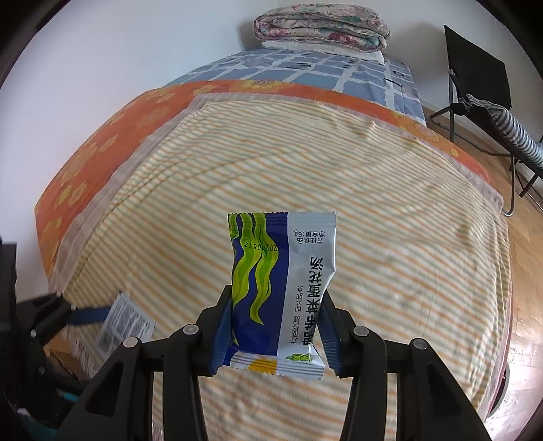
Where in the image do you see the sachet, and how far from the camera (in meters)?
(124,322), 0.156 meters

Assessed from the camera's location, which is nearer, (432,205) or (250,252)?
(250,252)

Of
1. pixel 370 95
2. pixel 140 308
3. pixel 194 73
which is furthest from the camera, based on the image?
pixel 194 73

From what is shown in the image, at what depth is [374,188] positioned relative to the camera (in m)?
0.215

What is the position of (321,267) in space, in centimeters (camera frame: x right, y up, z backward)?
(2.6, -1.7, -10.8)

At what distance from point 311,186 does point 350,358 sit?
0.598ft

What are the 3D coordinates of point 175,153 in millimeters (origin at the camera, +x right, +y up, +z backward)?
(-143, 120, -265)

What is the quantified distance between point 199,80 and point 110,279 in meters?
0.745

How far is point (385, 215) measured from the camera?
0.197 meters

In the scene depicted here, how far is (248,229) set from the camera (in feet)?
0.393

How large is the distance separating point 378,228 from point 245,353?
6.51 inches

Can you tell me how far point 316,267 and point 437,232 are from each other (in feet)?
0.597

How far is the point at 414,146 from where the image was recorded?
25.1 cm

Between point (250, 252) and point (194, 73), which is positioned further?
point (194, 73)

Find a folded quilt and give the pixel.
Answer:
(321,25)

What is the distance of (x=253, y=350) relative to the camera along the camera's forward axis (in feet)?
0.337

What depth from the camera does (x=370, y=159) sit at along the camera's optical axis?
237mm

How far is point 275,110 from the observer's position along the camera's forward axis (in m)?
0.299

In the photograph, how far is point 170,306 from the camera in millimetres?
165

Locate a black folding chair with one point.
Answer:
(475, 78)
